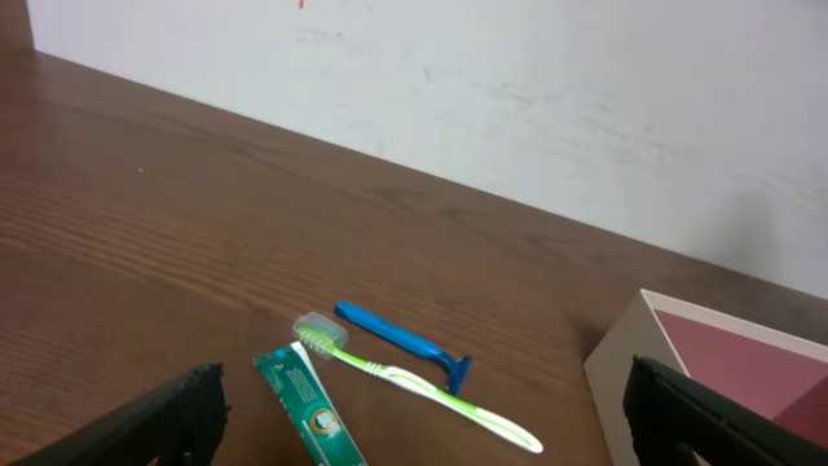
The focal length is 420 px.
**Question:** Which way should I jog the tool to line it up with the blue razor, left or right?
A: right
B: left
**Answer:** B

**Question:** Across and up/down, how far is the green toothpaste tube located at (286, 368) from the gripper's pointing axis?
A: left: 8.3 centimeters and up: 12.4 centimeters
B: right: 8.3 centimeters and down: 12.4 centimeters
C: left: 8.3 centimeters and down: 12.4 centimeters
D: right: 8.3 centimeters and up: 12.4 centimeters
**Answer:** C

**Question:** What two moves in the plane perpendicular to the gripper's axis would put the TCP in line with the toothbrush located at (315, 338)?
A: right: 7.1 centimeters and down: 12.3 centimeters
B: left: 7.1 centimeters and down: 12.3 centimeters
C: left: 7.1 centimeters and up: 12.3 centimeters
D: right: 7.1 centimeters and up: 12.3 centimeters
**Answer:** B

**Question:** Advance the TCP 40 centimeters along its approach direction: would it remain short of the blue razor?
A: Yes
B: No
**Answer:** B

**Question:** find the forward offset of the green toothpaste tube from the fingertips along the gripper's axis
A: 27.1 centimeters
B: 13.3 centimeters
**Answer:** B

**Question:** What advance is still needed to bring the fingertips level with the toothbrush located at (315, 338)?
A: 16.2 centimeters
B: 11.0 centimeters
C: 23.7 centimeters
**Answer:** A

